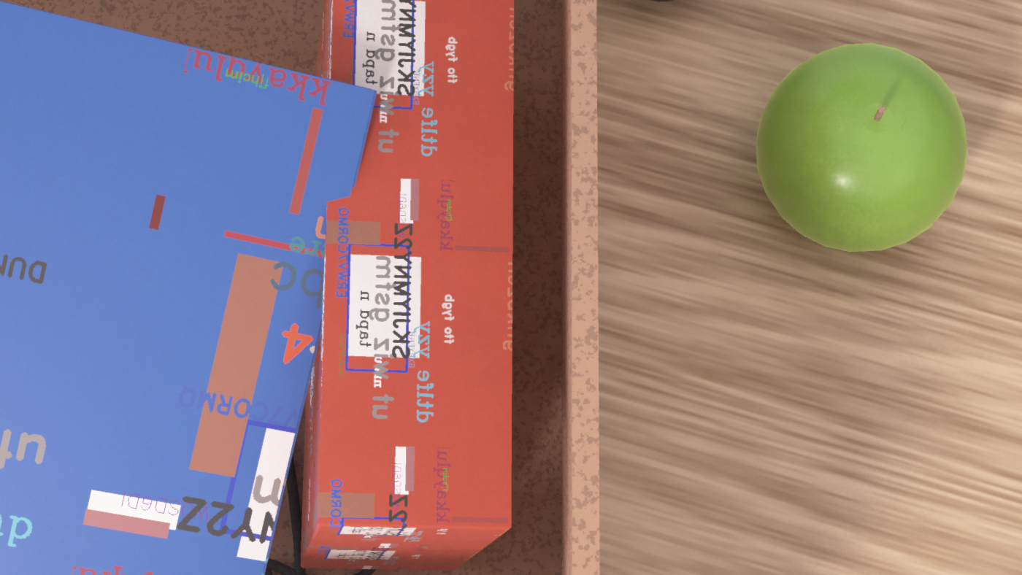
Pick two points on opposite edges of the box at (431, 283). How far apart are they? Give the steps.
Real size ≈ 6.1 cm
Opposite edges: (324, 282), (512, 285)
Size in pixels = sqrt((512 - 324)^2 + (285 - 282)^2) = 188 px
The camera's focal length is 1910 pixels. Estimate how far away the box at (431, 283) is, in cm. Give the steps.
Distance = focal length * real size / size in pixels = 1910 * 6.1 / 188 = 62.0 cm
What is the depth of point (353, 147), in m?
0.62
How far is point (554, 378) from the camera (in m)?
0.77
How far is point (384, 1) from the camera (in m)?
0.64
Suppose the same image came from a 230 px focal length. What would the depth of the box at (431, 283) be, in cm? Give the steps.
Distance = focal length * real size / size in pixels = 230 * 6.1 / 188 = 7.5 cm
